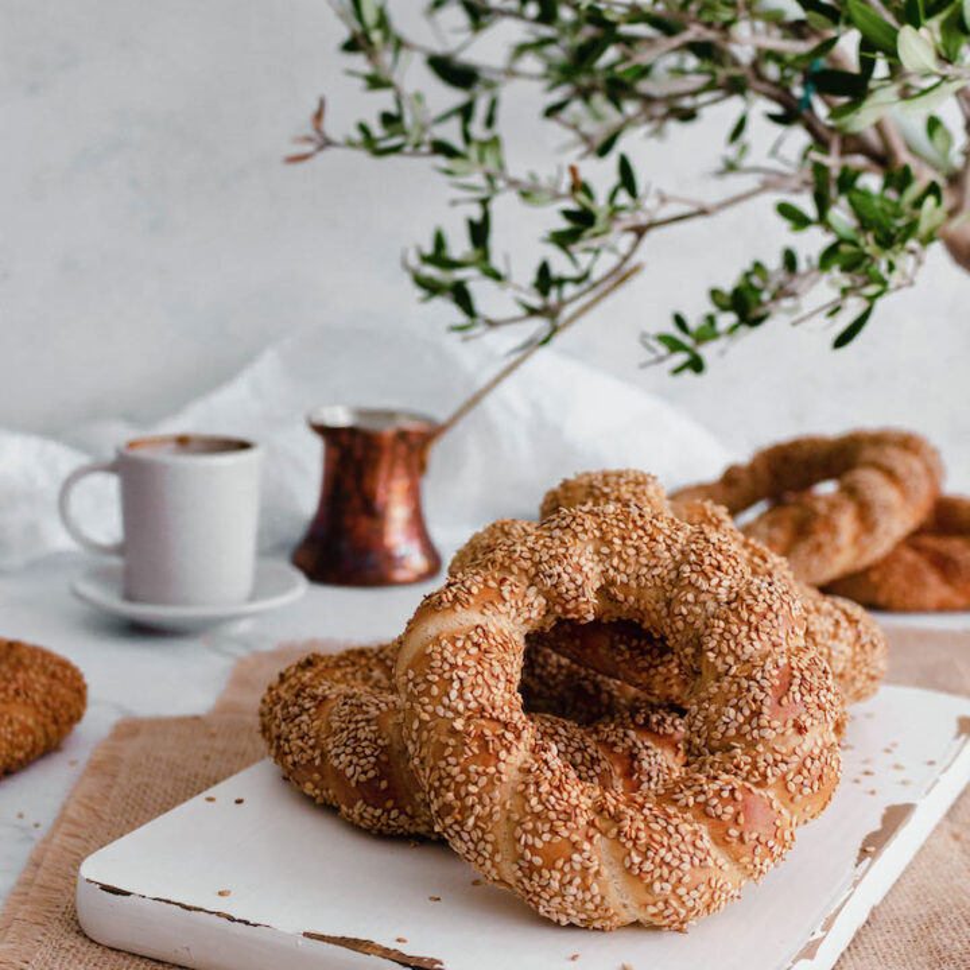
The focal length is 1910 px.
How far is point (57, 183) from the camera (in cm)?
102.5
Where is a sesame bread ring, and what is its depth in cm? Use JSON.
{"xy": [597, 823], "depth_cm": 56.3}
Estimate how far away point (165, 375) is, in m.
1.078
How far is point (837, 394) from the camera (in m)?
1.192
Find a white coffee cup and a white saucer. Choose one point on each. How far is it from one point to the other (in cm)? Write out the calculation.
White coffee cup: pixel (182, 518), depth ≈ 79.5 cm
White saucer: pixel (190, 619), depth ≈ 78.9 cm
Difference in the image plane ≈ 4.2 cm
Depth difference = 79.5 − 78.9 = 0.6 cm
Straight-line distance = √(difference in the image plane² + depth difference²) = √(4.2² + 0.6²) = 4.2 cm
